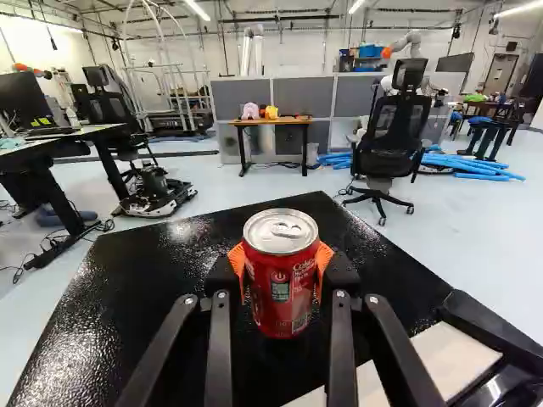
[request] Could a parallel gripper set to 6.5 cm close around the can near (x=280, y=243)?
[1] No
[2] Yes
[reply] [2] Yes
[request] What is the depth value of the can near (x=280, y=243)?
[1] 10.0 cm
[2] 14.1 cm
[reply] [2] 14.1 cm
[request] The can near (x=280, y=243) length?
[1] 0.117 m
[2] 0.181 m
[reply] [1] 0.117 m
